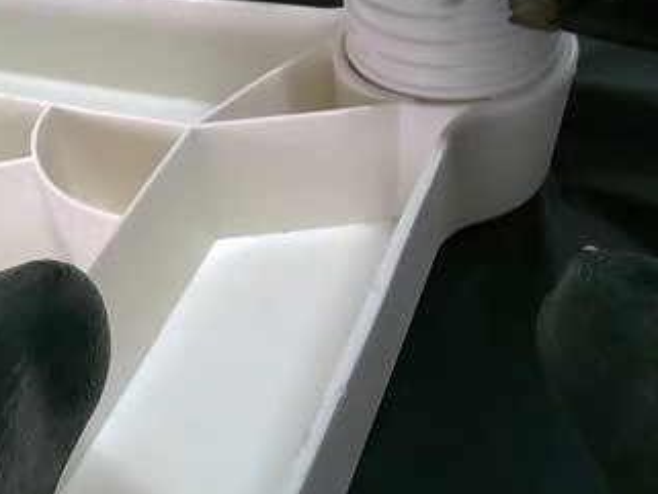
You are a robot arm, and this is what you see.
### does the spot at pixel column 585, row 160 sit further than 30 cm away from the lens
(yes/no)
No

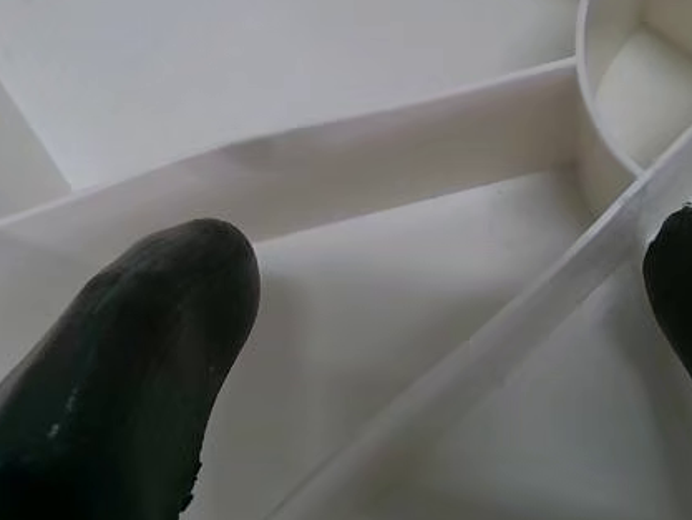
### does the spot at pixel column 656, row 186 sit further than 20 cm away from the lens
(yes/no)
No

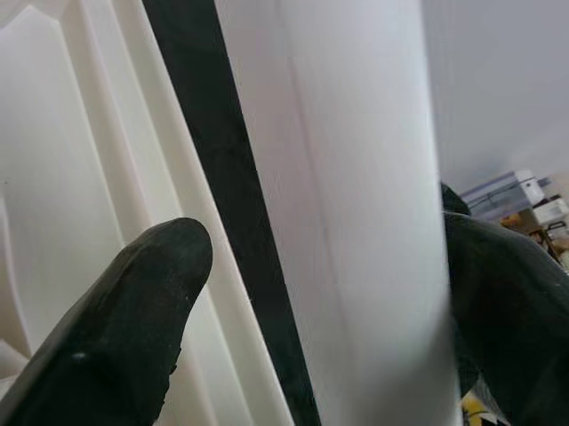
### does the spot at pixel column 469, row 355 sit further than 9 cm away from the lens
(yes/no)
No

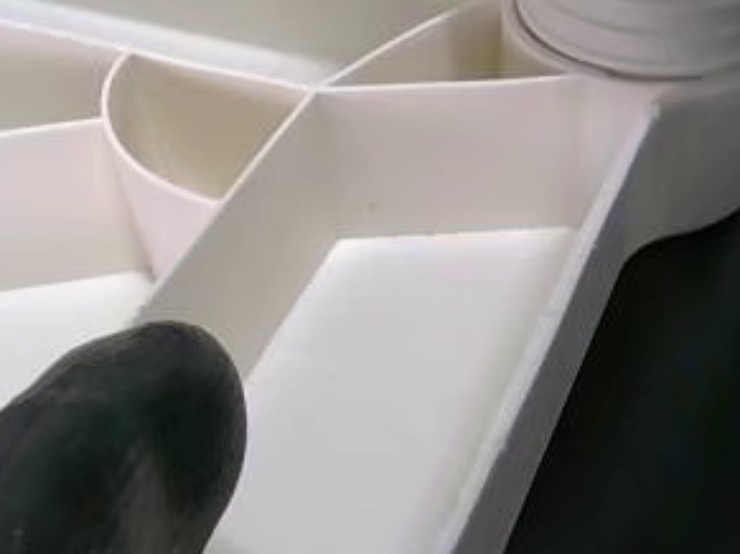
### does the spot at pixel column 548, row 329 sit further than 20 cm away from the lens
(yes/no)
No

